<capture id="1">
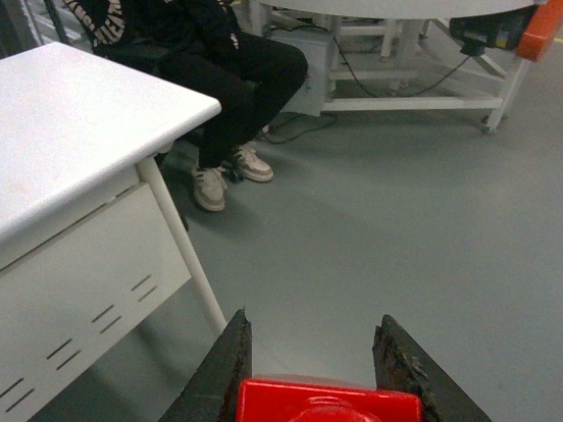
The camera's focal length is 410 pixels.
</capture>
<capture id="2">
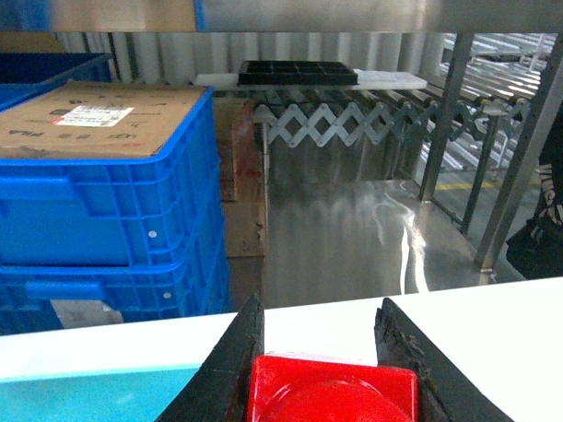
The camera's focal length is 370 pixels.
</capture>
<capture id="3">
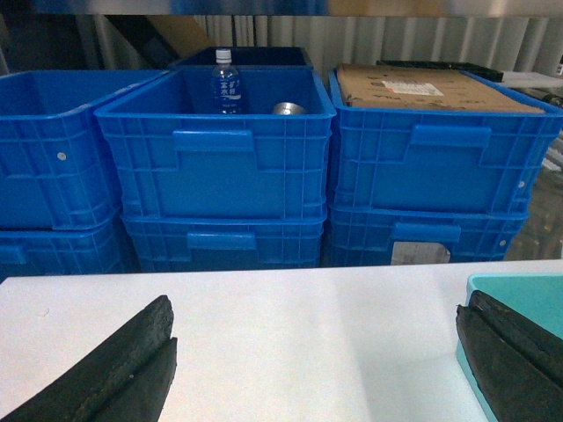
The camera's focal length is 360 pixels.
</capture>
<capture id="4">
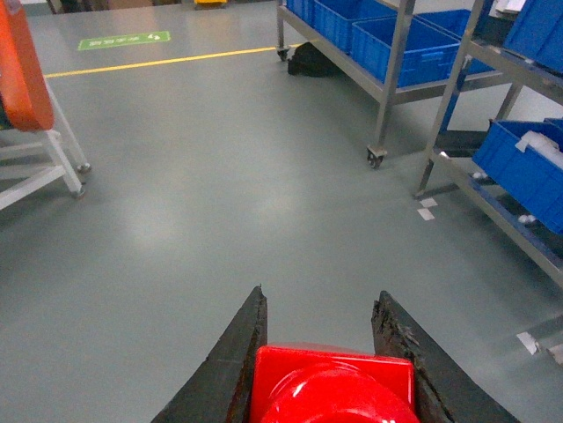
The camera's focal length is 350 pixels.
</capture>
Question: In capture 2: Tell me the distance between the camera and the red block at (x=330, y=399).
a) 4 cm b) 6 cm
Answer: b

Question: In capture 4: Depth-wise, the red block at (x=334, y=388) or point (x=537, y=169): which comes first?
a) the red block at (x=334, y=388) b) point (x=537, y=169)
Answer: a

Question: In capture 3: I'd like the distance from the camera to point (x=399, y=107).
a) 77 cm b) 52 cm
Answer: b

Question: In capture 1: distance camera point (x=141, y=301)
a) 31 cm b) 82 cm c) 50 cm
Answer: b

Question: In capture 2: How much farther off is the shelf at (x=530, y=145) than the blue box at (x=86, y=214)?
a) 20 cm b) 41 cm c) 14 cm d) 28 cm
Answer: b

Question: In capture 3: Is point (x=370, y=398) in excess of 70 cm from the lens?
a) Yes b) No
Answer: b

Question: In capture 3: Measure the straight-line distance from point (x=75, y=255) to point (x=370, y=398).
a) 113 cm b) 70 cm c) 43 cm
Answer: c

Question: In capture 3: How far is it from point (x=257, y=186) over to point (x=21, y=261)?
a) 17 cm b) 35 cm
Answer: b

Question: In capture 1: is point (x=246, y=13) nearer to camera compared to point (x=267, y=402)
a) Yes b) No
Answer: b

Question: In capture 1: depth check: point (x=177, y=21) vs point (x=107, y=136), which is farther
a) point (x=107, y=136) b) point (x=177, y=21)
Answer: b

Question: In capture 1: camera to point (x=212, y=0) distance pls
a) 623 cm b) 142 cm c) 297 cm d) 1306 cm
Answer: b

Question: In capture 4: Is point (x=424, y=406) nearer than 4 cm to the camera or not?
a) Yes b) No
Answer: b

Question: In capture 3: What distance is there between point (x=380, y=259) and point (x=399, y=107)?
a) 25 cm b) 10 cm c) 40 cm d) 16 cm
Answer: a

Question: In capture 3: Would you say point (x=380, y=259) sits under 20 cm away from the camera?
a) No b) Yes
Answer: a

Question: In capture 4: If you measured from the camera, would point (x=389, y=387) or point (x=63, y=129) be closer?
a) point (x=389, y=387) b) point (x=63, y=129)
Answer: a

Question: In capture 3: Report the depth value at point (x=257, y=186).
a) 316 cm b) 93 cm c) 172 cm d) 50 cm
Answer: d

